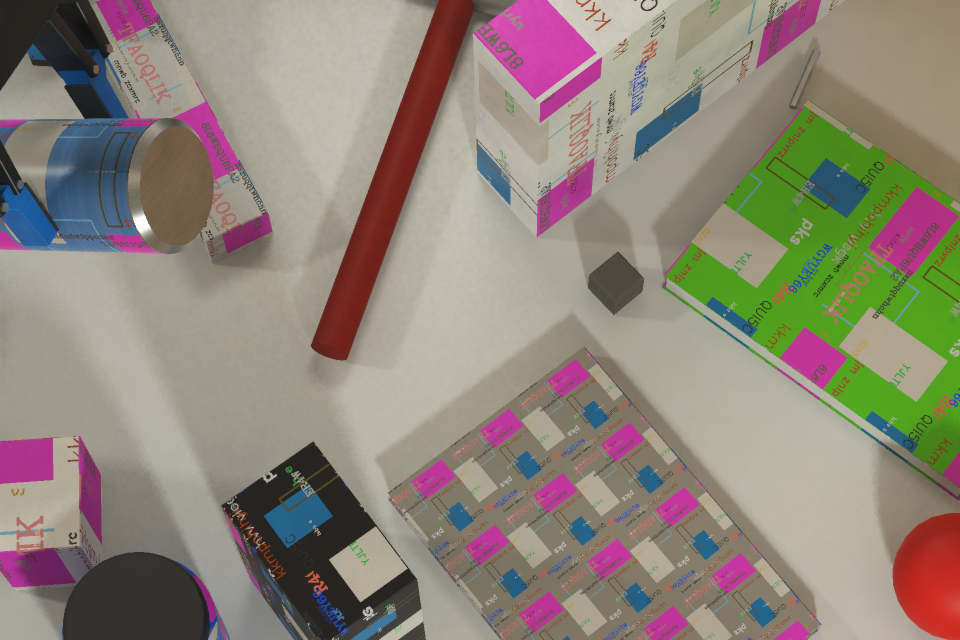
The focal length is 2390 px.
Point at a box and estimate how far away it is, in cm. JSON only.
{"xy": [49, 512], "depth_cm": 139.9}
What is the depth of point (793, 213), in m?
1.531
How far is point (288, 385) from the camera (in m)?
1.516
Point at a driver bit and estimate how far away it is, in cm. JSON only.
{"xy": [804, 79], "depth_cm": 158.3}
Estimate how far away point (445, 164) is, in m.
1.570
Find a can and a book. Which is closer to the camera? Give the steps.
Can: pixel (113, 182), depth ≈ 113.9 cm
Book: pixel (591, 526), depth ≈ 146.4 cm
Depths: 113.9 < 146.4
Answer: can
